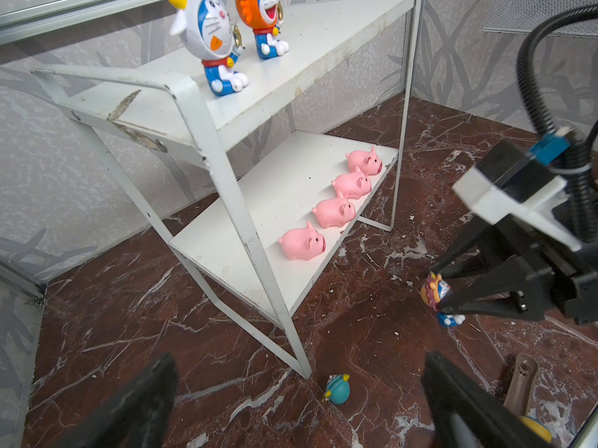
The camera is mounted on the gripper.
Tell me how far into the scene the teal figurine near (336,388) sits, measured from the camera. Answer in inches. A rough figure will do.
12 in
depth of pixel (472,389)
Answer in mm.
72 mm
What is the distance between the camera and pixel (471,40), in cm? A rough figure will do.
69 cm
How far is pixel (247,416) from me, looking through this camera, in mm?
334 mm
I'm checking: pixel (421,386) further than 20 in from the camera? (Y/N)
N
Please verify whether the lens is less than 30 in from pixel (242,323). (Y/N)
Y
